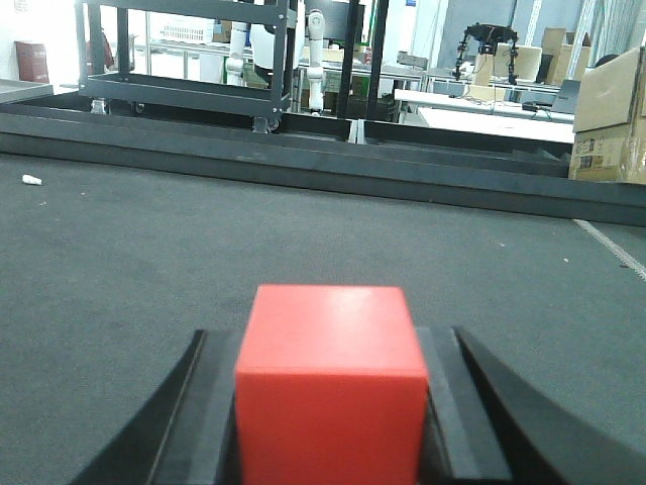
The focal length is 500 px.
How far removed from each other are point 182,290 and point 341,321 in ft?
1.748

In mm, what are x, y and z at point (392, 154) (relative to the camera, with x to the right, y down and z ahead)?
(159, -164, 1139)

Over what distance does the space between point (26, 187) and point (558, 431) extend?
0.960 meters

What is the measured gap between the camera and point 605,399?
0.480 meters

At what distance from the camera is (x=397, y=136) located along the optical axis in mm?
1824

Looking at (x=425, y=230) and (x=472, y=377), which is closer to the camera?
(x=472, y=377)

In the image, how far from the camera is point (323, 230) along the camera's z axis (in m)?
0.811

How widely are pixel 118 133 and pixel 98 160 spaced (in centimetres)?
7.3

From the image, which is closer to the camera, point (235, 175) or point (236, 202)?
point (236, 202)

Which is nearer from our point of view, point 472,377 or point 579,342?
point 472,377

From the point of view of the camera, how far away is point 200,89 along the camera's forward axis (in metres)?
1.862

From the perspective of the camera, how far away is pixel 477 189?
962 millimetres

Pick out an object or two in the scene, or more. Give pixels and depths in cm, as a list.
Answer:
- dark mat (122, 253): 67.4 cm
- cardboard box (611, 116): 95.9 cm
- magnetic block (331, 383): 8.4 cm

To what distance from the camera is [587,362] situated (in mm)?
534

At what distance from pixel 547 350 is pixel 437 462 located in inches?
20.42

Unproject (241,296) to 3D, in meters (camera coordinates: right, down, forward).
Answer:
(-0.097, 0.085, 0.600)

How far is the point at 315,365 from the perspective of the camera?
8.5 cm

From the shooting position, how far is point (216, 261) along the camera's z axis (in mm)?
680
